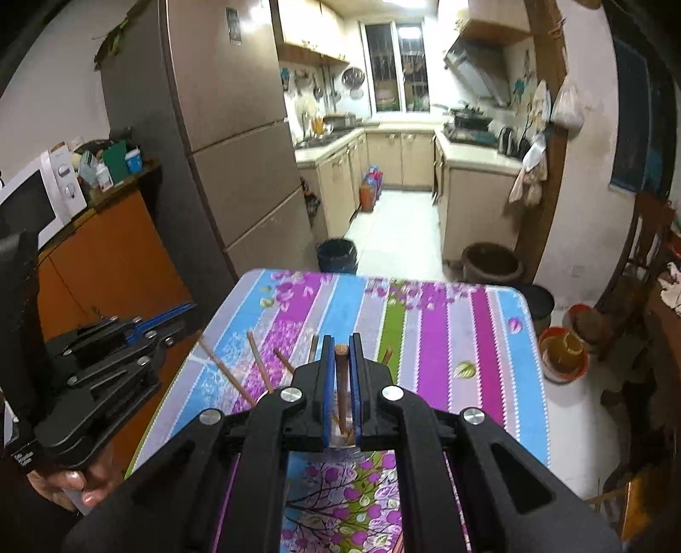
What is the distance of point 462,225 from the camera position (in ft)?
4.963

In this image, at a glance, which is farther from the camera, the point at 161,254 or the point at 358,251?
the point at 358,251

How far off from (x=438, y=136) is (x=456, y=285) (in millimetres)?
1861

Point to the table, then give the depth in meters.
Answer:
(468, 323), 0.512 meters

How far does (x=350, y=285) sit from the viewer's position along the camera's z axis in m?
0.652

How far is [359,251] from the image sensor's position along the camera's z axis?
209.0 cm

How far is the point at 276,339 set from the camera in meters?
0.551

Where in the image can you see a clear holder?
[343,438]

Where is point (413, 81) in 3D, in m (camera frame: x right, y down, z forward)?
(0.887, -2.503, 2.486)

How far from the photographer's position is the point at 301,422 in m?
0.070

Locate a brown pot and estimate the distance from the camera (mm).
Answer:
(492, 264), 1452 mm

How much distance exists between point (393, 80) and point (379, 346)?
3.381 m

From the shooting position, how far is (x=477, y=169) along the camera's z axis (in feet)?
4.085

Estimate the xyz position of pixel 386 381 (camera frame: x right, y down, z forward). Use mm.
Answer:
(16, 36, 89)

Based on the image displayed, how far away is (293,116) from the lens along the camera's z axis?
211.5cm

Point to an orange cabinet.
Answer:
[107, 272]

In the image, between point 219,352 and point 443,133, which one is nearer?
point 219,352

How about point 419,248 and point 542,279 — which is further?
point 419,248

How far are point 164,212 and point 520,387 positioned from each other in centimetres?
121.5

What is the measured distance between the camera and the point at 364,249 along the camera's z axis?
82.95 inches

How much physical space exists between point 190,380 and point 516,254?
72.82 inches

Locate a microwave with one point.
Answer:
[34,200]

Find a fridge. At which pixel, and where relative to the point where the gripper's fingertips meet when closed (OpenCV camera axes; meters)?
[238,128], offset (-0.366, -0.575, 0.625)
